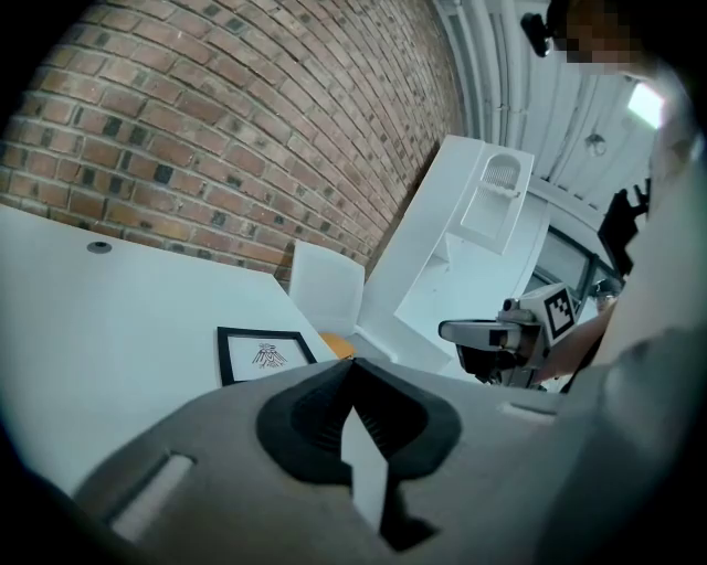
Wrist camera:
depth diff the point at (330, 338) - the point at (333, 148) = 24.4 cm.
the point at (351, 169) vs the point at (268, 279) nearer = The point at (268, 279).
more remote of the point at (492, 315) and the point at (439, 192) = The point at (492, 315).
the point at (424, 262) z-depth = 79.4 cm.
